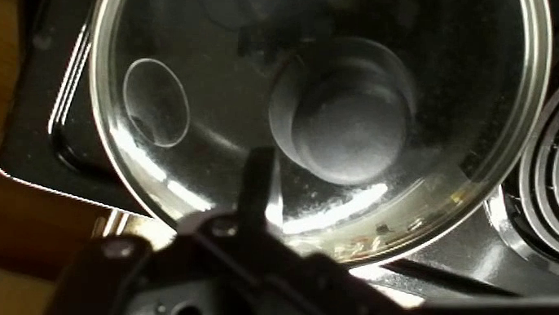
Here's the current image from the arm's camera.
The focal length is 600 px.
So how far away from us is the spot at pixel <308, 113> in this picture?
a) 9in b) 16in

a) 9in

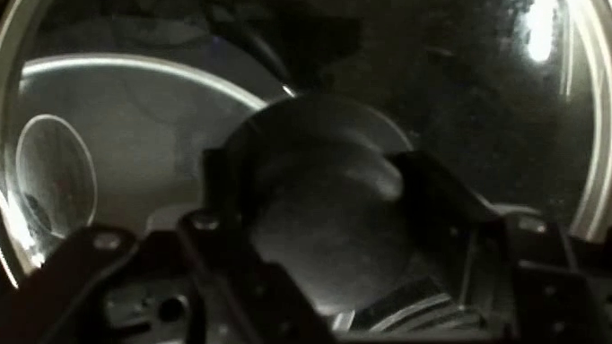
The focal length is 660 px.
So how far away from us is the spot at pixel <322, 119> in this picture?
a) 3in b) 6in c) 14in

b) 6in

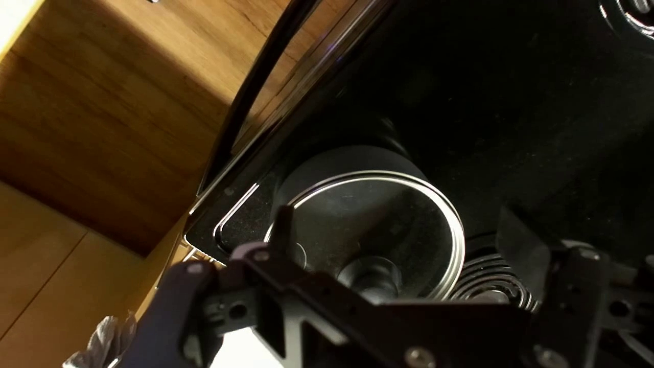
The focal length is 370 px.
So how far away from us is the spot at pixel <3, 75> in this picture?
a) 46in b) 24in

a) 46in

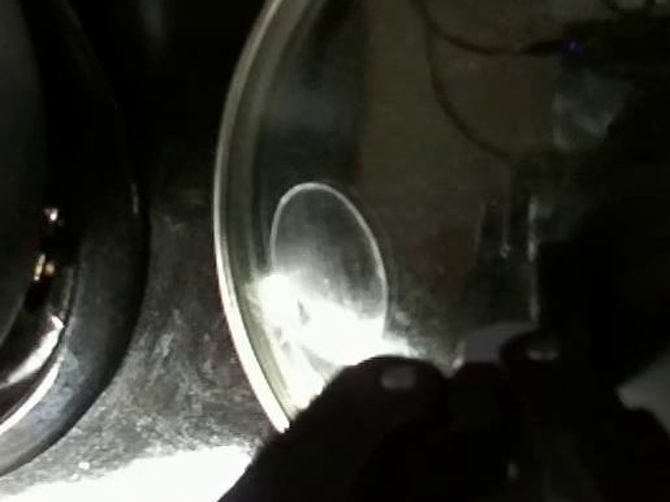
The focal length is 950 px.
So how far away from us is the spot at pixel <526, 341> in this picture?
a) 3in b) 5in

b) 5in

